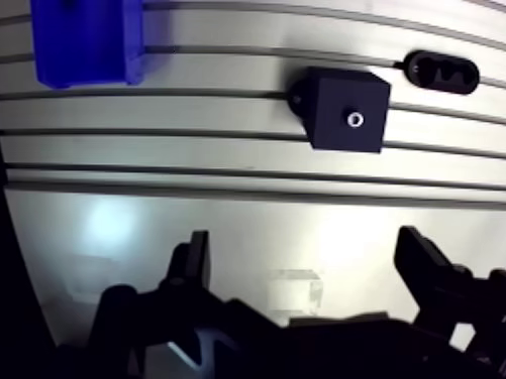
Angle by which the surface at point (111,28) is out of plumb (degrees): 89
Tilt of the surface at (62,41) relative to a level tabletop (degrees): 85
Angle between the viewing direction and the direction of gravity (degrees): 25
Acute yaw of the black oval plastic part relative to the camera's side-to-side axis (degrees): 3
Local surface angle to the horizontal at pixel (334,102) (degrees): 3
